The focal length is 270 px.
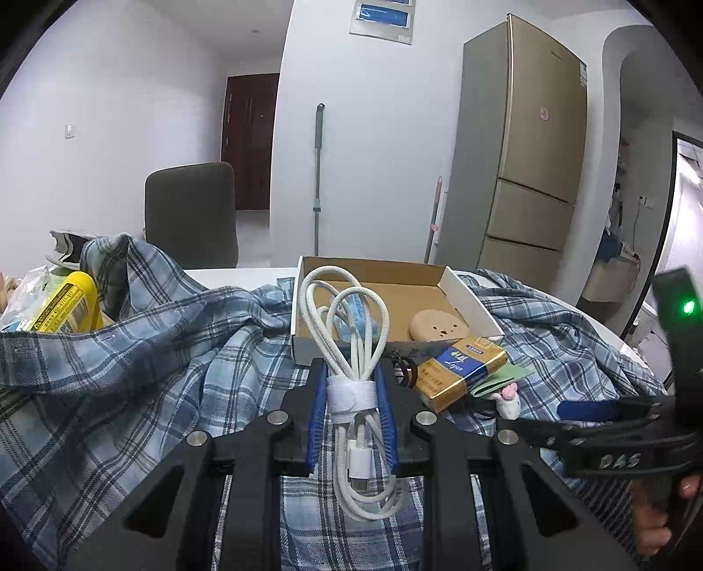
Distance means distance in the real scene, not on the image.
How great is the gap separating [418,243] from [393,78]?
951 mm

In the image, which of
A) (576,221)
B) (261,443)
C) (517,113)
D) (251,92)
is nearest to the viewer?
(261,443)

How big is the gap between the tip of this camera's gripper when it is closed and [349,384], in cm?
2.1

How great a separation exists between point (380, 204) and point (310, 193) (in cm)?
37.5

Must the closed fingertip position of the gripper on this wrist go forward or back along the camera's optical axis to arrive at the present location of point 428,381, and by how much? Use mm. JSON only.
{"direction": "forward", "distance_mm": 92}

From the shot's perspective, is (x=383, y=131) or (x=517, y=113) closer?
(x=517, y=113)

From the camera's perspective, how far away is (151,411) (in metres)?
0.172

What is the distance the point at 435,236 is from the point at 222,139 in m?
3.496

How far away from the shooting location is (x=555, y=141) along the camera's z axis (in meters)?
0.767

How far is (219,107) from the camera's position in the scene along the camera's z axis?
2743mm

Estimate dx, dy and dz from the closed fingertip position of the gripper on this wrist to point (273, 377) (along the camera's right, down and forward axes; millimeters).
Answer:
(-76, 45, 119)

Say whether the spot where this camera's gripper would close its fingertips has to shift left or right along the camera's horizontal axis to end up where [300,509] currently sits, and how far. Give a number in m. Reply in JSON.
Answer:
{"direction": "left", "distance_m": 0.034}

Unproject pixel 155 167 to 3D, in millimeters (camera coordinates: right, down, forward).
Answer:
(-1754, -1157, 1743)

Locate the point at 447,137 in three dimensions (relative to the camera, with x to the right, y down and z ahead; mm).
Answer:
(516, -856, 1208)

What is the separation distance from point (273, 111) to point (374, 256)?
10.026 ft

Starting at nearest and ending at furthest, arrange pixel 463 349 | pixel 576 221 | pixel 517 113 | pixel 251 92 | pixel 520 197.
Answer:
pixel 463 349
pixel 517 113
pixel 520 197
pixel 576 221
pixel 251 92

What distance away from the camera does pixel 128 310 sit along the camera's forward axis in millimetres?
217

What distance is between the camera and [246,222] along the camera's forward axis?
3410mm

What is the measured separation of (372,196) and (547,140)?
3.071 ft

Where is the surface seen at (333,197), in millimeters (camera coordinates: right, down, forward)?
(-91, -512, 1330)

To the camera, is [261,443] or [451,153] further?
[451,153]

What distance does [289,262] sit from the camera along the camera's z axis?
1.483 metres

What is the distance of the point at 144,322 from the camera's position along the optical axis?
19.0cm

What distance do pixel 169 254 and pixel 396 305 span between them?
92.3 centimetres

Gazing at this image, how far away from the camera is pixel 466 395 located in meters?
0.239

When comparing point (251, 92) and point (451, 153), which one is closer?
point (451, 153)

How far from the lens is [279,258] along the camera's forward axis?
146.4 cm
